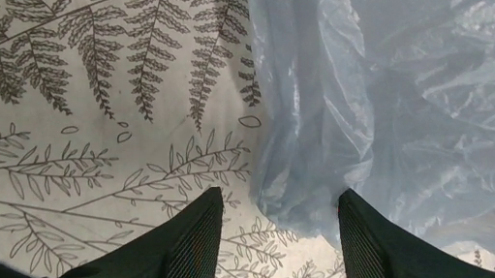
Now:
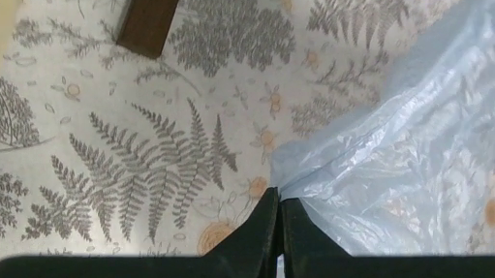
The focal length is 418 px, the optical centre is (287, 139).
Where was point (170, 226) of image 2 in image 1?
[232, 99]
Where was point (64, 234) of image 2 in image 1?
[9, 95]
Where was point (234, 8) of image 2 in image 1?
out of view
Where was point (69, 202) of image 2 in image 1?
[14, 25]
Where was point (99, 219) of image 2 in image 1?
[85, 70]
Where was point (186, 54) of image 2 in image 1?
out of view
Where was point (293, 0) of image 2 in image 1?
out of view
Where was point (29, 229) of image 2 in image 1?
out of view
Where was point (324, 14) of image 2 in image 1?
out of view
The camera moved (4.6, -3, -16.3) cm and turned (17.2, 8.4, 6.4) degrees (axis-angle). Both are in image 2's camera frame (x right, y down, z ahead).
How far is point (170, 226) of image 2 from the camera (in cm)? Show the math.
Match in image 1: (232, 99)
Lens distortion: small
Corrected for the turn = (232, 99) rotated by (-17.2, -8.4, -6.4) degrees = (169, 237)
Disparity in y = 237 - 226 = 11 px
Pixels from centre = 237 - 139 = 98 px
Depth = (focal length × move down - pixels from centre × move ahead) / disparity = (418 × (-3) - 98 × (-16.3)) / 11 = (-1254 - (-1597.4)) / 11 = 343.4 / 11 = 31.2 cm
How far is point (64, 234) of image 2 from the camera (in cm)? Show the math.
Match in image 1: (9, 95)
Lens distortion: small
Corrected for the turn = (9, 95) rotated by (-17.2, -8.4, -6.4) degrees = (-96, 264)
Disparity in x = -96 - 64 = -160 px
Pixels from centre = -96 - 287 = -383 px
Depth = (focal length × move right - pixels from centre × move ahead) / disparity = (418 × 4.6 - (-383) × (-16.3)) / (-160) = (1922.8 - 6242.9) / (-160) = -4320.1 / (-160) = 27.0 cm
